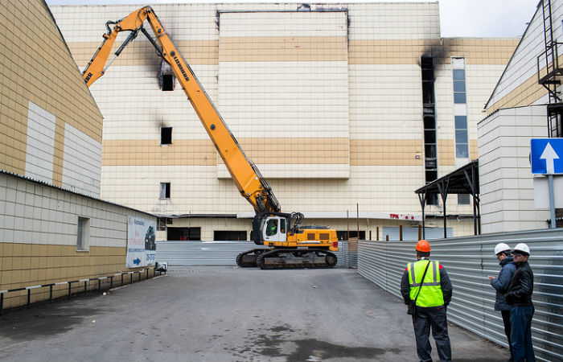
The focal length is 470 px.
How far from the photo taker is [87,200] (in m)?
15.2

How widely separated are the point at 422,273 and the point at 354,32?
3443 cm

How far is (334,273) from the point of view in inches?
926

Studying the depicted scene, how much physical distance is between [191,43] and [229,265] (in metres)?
18.2

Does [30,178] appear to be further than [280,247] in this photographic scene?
No

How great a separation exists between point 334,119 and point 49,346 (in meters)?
30.4

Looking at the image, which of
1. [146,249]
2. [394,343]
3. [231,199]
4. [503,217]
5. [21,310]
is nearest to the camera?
[394,343]

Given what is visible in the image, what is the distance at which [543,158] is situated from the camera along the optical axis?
643 centimetres

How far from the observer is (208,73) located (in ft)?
123

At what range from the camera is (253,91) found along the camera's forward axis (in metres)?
36.6

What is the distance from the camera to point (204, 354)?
7094 millimetres

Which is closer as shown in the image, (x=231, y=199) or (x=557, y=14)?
(x=557, y=14)

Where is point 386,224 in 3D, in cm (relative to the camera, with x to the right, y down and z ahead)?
(826, 345, 3709)

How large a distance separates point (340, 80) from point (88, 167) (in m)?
21.3

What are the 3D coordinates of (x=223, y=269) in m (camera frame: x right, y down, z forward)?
(-3.35, 5.10, 27.05)

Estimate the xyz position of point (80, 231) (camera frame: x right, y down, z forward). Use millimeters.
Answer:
(-6392, 1601, 15016)

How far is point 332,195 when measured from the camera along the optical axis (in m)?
36.6

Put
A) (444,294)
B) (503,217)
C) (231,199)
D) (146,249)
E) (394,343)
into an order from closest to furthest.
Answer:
(444,294)
(394,343)
(503,217)
(146,249)
(231,199)

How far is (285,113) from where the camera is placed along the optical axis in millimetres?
36375

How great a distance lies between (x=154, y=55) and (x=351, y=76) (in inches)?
625

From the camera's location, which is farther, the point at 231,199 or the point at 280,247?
the point at 231,199

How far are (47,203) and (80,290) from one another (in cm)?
318

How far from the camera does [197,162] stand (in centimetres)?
3678
